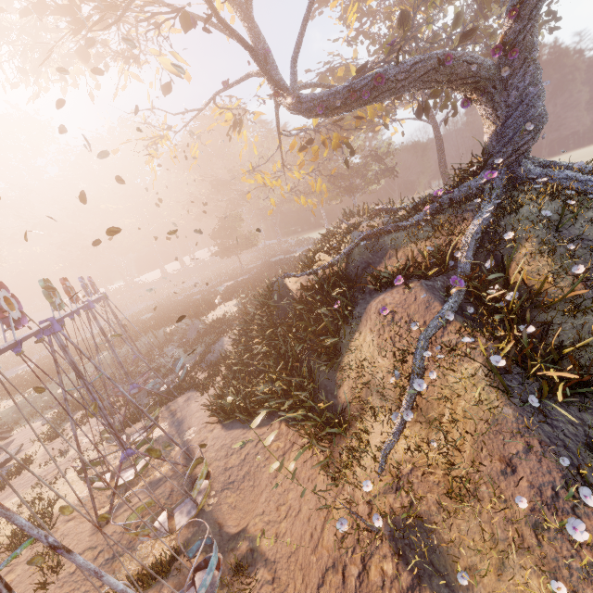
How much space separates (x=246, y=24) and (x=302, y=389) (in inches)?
658

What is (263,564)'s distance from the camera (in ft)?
22.0

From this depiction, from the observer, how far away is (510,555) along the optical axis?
4586 mm

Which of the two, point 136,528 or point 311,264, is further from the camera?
point 311,264

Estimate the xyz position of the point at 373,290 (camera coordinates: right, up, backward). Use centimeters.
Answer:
(284, 22, -1087)

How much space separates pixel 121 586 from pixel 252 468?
6094 millimetres

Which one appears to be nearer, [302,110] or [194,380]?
[302,110]

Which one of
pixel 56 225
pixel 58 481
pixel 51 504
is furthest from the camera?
pixel 56 225

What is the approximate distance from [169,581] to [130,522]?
61.5 inches

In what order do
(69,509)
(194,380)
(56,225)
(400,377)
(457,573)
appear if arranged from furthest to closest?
1. (56,225)
2. (194,380)
3. (69,509)
4. (400,377)
5. (457,573)

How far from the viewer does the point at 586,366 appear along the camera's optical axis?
5.79 metres

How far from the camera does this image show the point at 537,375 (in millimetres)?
5574

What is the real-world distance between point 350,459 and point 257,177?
21033mm

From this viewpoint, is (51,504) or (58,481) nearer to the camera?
(51,504)

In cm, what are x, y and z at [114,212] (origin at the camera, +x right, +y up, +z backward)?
(-3535, 1628, -5756)

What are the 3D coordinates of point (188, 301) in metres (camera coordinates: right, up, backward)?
(-13.32, -0.63, -36.59)

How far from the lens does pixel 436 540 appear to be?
5020mm

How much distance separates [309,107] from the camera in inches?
476

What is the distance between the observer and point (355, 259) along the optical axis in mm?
11898

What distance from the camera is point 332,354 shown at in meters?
10.3

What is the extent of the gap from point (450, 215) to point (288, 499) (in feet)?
34.9

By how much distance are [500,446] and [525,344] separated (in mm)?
2119

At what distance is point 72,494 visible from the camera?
1109cm
